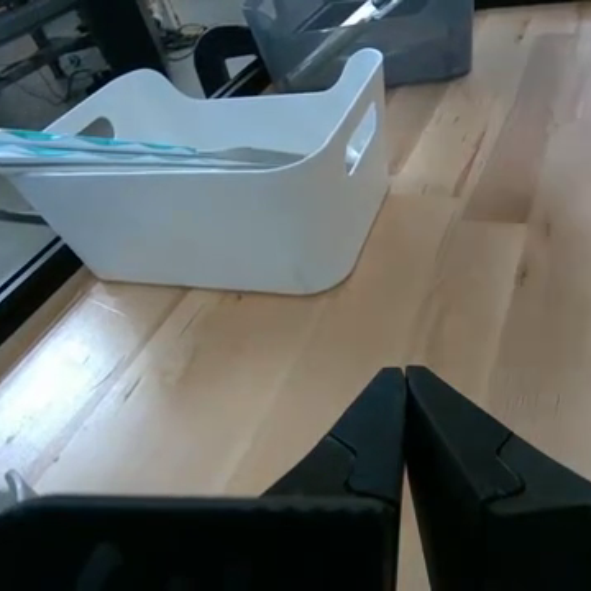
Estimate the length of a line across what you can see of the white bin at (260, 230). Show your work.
Physical size: about 20.2 cm
Edge pixels: (29, 200), (387, 166)
Apparent size = sqrt((387 - 29)^2 + (200 - 166)^2) = 360 px
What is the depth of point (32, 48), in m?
3.312
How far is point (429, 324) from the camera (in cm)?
25.6
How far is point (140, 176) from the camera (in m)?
0.250
